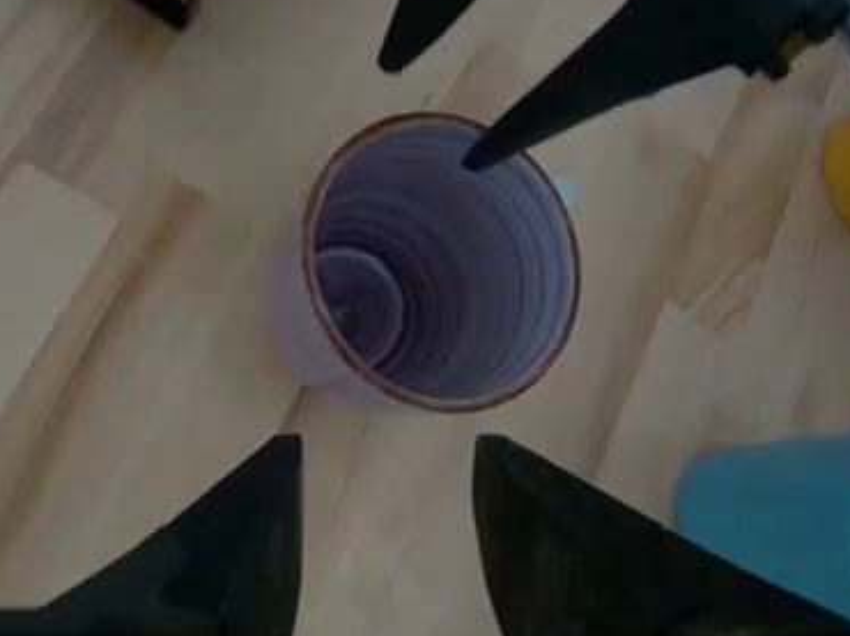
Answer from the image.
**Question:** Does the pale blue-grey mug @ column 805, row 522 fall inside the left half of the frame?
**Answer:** No.

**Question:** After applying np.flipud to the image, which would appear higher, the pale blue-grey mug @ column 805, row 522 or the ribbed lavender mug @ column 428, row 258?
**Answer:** The pale blue-grey mug.

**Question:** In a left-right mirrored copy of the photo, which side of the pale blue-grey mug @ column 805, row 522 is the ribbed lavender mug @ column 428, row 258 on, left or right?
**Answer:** Right.

